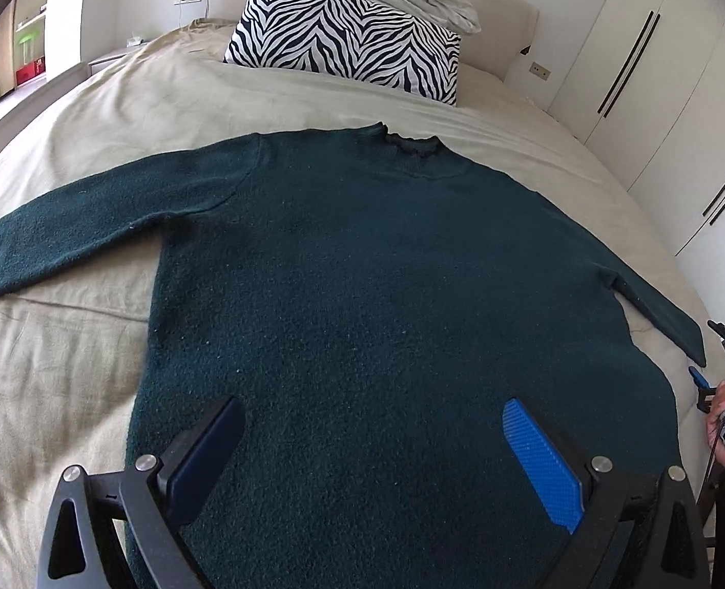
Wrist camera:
how far is it the surface at (392, 208) to the surface at (515, 301)
Round it. Spell it out.
Thirteen centimetres.

Farther one, the surface at (251, 262) or the surface at (156, 387)?
The surface at (251, 262).

Along the viewing direction, how far away is the surface at (121, 333)? Round it. Spell it out.
Fifteen centimetres.

The surface at (581, 109) — depth? Round it. Spell it out.
One hundred forty-two centimetres.

In terms of distance to the camera, which is greater: the surface at (234, 543) or the surface at (515, 301)?
The surface at (515, 301).

What's the depth to the surface at (392, 208)? Round it. Spell it out.
Twenty-seven centimetres.

So how far is the surface at (251, 262) from the surface at (121, 333)? Round it. Spell it out.
Ten centimetres.

How distant is the surface at (156, 387) from the surface at (581, 109)? Round it. Spell it out.
Two hundred thirty-eight centimetres.

